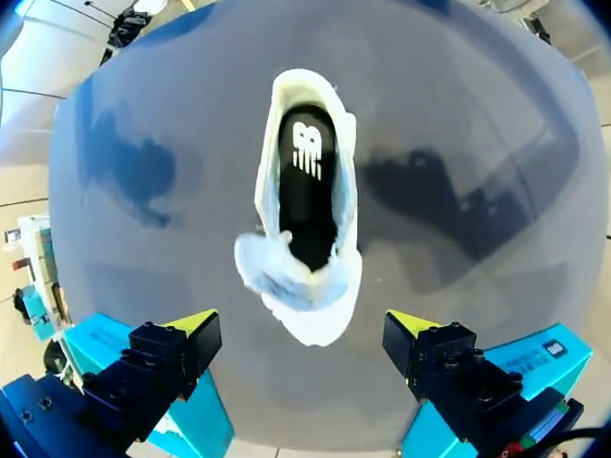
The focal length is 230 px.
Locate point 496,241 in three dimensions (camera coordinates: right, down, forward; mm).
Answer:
(271, 19, 245)

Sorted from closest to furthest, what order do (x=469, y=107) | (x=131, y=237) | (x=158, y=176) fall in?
(x=469, y=107), (x=158, y=176), (x=131, y=237)

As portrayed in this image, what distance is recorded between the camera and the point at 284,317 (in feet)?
0.818

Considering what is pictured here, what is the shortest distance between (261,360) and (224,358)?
2.76 inches

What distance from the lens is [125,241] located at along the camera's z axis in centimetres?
33.1

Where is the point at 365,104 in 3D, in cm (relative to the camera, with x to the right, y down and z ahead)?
(7.4, -15.2, 24.6)

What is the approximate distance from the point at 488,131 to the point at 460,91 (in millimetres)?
68

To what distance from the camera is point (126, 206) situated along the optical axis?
0.319 meters

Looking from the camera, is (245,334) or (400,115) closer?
(400,115)

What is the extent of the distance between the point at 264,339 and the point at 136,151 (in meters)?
0.376

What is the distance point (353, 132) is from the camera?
0.816ft

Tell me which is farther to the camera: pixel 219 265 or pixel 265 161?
pixel 219 265

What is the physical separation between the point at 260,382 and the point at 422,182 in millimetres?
399

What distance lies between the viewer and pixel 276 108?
17.7 centimetres

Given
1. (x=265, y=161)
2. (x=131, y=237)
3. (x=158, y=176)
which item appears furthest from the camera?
(x=131, y=237)

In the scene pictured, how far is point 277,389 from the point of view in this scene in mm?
331

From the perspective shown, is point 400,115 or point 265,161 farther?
point 400,115

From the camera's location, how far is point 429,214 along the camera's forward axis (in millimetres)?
256

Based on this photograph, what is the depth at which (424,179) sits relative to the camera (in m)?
0.250

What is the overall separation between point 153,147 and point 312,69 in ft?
0.882

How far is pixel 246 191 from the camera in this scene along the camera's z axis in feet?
0.930

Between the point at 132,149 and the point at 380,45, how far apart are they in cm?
42.7

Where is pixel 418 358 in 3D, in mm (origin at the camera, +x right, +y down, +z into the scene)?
(42, 48, 69)
